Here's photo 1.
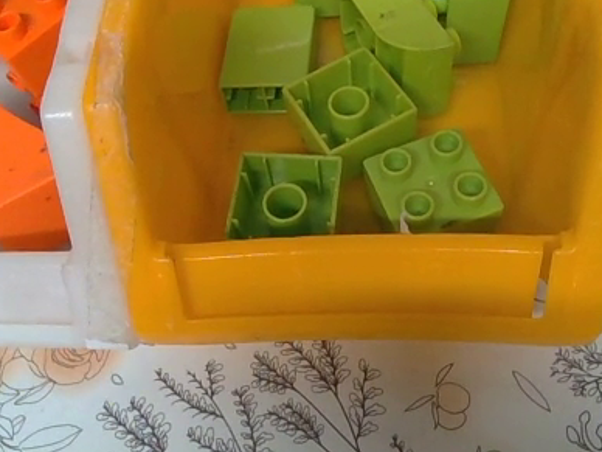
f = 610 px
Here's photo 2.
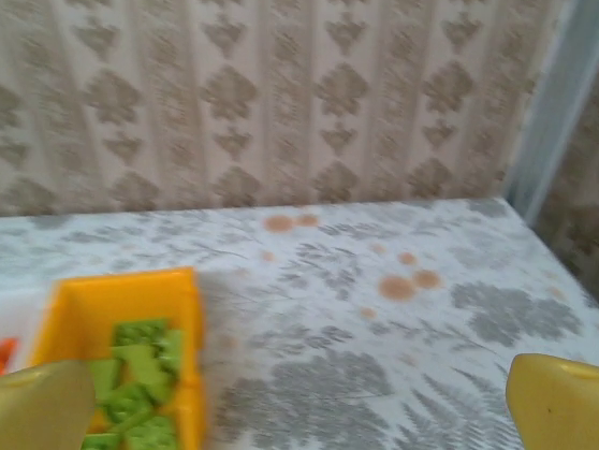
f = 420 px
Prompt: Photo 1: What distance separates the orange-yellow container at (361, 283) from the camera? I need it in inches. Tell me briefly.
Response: About 5.8 in.

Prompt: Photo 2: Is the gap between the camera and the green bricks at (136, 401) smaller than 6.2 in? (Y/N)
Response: N

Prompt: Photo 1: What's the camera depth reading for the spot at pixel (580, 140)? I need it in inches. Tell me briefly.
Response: Roughly 5.2 in.

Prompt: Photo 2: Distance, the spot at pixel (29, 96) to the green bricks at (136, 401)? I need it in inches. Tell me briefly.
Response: Looks like 15.0 in.

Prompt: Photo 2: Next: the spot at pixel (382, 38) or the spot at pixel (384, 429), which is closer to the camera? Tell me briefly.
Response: The spot at pixel (384, 429).

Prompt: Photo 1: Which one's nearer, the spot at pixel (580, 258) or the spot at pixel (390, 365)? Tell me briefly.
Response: The spot at pixel (580, 258), I think.

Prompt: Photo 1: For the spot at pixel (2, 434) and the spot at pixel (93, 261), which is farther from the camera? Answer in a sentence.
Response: That would be the spot at pixel (2, 434).

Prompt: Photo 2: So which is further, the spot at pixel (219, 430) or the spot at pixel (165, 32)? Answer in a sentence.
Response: The spot at pixel (165, 32), it's more distant.

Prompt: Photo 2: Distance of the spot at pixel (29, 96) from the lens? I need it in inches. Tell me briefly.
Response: 19.2 in or so.

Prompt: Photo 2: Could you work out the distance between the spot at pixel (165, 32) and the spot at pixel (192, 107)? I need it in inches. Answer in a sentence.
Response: The distance is about 3.6 in.

